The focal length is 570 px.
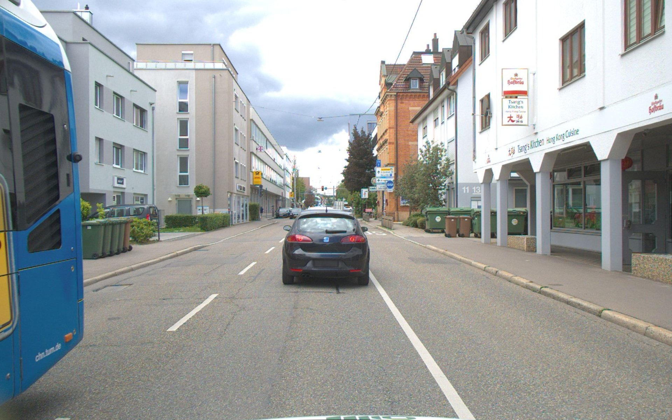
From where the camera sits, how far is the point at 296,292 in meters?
9.94

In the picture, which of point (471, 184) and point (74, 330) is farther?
point (471, 184)

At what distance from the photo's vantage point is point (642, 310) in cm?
798

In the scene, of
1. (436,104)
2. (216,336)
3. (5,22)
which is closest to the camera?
(5,22)

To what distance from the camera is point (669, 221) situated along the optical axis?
48.0 feet

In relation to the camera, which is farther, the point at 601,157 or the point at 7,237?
the point at 601,157

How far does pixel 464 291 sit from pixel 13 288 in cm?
821

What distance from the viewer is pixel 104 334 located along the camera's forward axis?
5233 mm

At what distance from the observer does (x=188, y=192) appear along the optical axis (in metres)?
44.4

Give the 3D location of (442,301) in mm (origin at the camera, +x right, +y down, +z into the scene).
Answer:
(1660, 1501, 9328)

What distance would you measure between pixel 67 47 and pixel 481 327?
566 centimetres

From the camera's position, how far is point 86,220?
16.2 feet

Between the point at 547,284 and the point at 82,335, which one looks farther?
the point at 547,284

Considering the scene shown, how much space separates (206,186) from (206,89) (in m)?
8.00

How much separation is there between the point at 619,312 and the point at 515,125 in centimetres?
1019

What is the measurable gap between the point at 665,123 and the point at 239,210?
42.2 metres

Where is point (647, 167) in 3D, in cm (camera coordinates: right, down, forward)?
(851, -103, 1572)

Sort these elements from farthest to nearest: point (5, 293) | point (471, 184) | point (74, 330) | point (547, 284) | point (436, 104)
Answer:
point (436, 104)
point (471, 184)
point (547, 284)
point (74, 330)
point (5, 293)

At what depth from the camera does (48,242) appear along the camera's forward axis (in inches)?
166

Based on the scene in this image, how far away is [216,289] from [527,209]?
21.7 meters

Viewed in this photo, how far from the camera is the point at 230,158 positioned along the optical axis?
4528cm

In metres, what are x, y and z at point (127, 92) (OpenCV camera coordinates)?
(-12.94, -6.58, 34.15)

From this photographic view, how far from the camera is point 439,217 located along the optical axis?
108 feet
